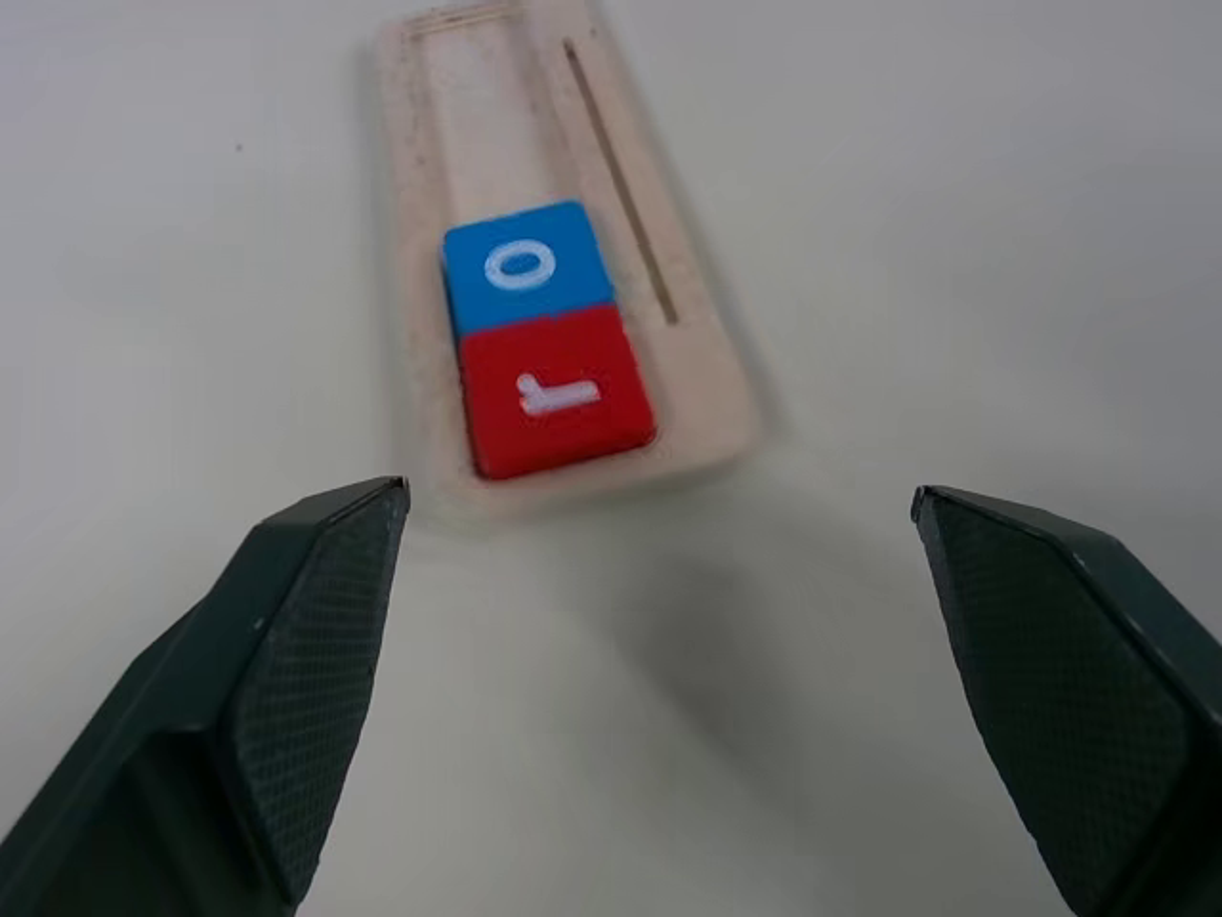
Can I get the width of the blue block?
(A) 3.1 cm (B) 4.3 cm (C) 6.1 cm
A

